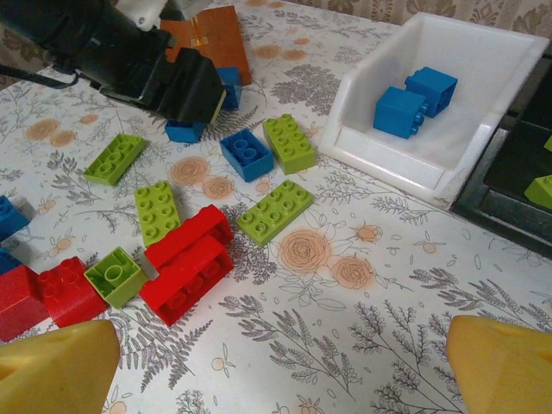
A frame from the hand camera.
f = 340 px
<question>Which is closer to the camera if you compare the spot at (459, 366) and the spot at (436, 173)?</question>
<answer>the spot at (459, 366)</answer>
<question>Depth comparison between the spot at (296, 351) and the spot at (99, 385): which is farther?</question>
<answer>the spot at (296, 351)</answer>
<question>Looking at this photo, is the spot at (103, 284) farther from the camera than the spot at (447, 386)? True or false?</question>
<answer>true</answer>
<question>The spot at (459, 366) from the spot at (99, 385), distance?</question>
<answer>9.4cm</answer>
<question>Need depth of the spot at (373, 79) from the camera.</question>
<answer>30.7cm</answer>
